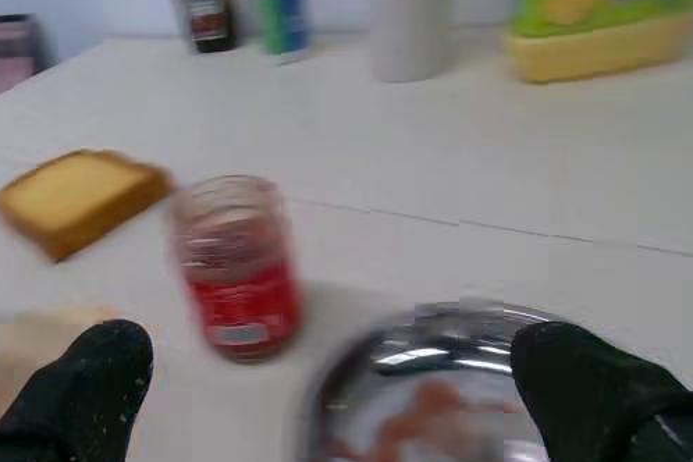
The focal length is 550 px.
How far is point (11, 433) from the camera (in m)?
0.066
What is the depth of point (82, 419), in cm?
7.3
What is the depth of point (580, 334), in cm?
8.9
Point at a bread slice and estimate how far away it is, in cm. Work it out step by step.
Pixel: (81, 194)
Opposite edges: (21, 231), (133, 161)
Span in the image = √((133 − 21)² + (231 − 161)²) = 132 px
Real span ≈ 10.5 cm
Distance from the camera = focal length × real span ÷ span in the image = 550 × 10.5 ÷ 132 = 43.8 cm
